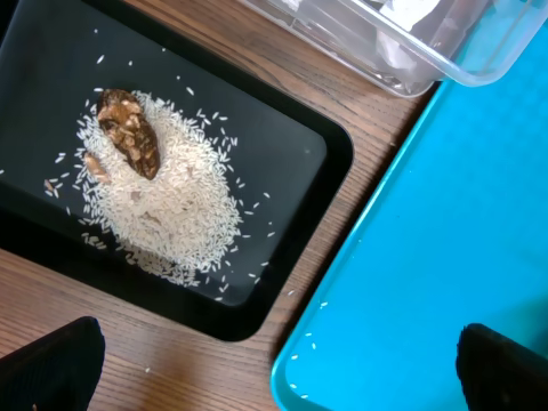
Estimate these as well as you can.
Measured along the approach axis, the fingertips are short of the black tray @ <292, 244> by 193 millimeters.
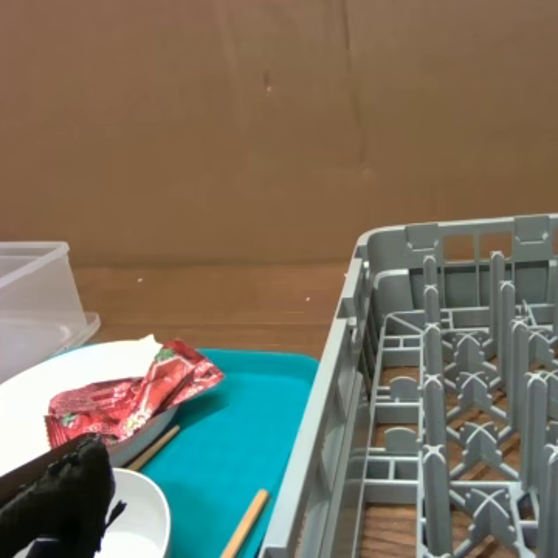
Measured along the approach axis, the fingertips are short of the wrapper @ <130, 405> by 218 millimeters.
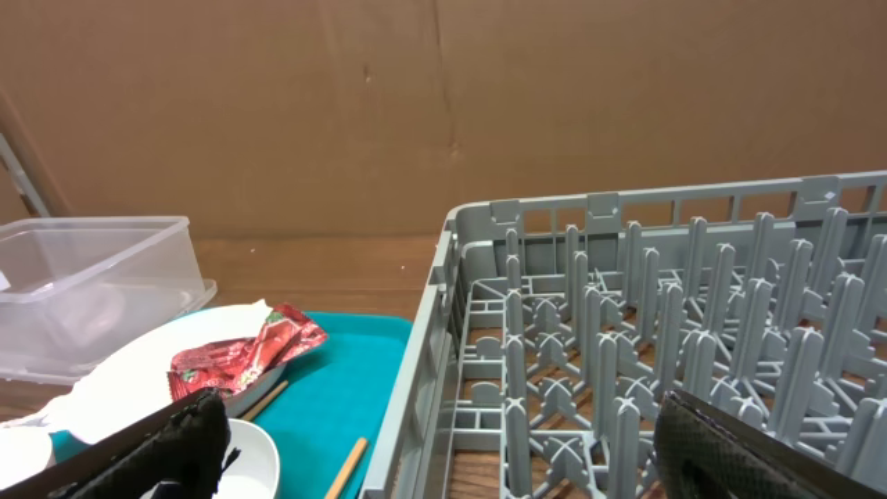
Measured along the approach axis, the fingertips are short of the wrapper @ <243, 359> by 220 millimeters.
